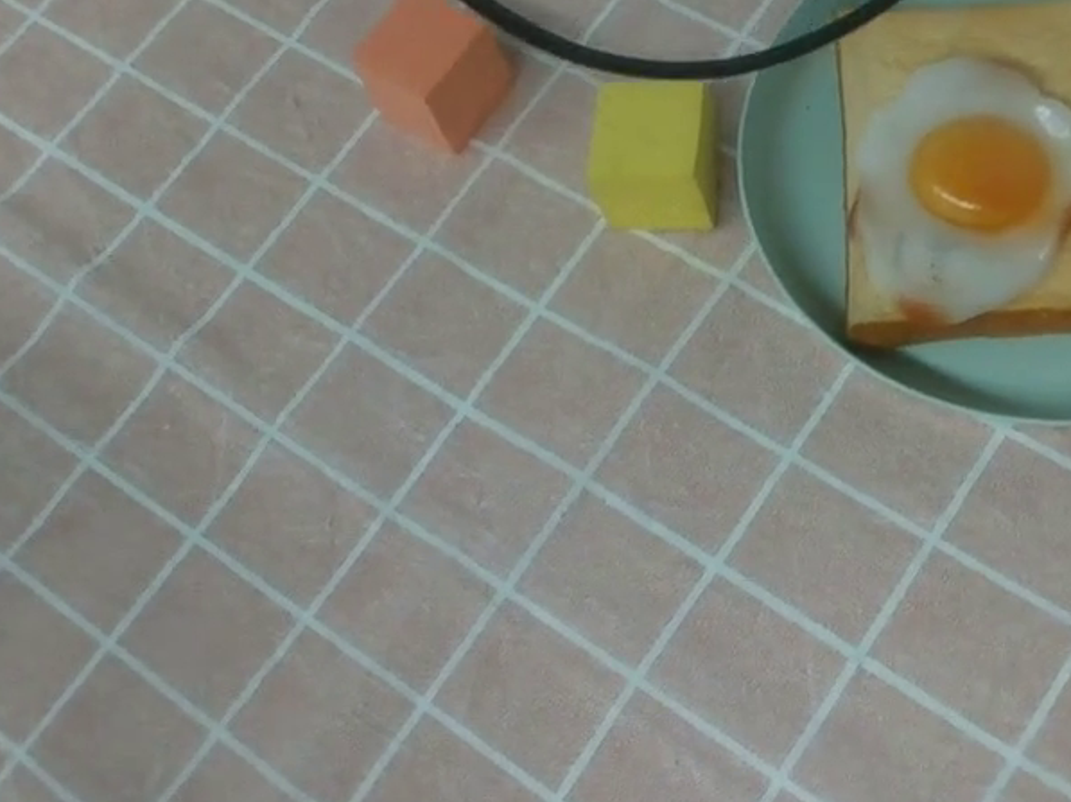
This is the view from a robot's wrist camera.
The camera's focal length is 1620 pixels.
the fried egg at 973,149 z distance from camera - 48.2 cm.
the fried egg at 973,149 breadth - 7.2 cm.
